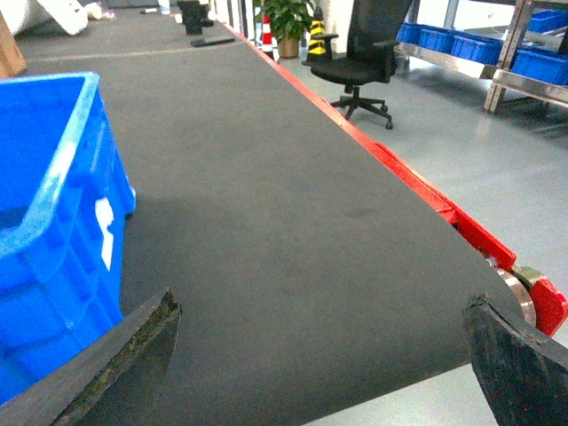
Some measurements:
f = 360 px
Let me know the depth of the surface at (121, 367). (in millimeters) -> 75 millimeters
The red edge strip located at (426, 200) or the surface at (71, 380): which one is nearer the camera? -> The surface at (71, 380)
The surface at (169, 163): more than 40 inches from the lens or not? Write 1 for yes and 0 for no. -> 0
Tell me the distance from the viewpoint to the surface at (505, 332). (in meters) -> 0.085 meters
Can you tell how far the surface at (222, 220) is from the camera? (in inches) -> 18.7 inches
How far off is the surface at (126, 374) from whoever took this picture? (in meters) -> 0.076 meters
